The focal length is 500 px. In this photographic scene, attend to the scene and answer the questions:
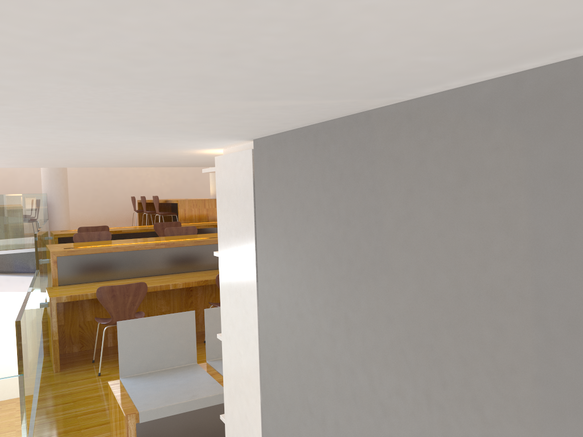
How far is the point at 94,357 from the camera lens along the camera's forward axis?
166 inches

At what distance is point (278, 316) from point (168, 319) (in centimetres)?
169

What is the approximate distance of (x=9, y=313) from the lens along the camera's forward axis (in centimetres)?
1029

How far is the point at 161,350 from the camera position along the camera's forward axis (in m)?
3.00

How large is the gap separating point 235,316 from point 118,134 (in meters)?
0.78

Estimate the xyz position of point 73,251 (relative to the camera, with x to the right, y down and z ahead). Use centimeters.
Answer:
(-195, 29, 453)

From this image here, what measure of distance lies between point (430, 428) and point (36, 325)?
351 centimetres

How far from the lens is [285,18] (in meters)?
0.49

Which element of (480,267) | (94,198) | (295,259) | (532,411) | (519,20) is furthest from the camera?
(94,198)

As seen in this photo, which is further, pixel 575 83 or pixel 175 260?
pixel 175 260

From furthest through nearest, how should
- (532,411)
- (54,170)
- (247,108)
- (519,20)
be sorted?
(54,170), (247,108), (532,411), (519,20)

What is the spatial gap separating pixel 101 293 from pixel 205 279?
972 millimetres

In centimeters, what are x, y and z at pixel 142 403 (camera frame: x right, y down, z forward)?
(-75, 93, 254)

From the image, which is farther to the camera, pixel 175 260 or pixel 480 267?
pixel 175 260

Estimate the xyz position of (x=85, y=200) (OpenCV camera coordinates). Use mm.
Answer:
(-4458, -387, 10907)

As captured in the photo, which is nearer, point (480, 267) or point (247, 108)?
point (480, 267)

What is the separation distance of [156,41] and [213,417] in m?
2.98

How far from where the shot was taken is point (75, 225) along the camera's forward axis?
426 inches

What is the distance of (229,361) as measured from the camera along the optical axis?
1.89 metres

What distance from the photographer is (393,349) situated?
1043 millimetres

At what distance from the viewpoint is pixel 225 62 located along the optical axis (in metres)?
0.65

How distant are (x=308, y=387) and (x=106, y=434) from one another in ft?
6.86

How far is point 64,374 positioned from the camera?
156 inches
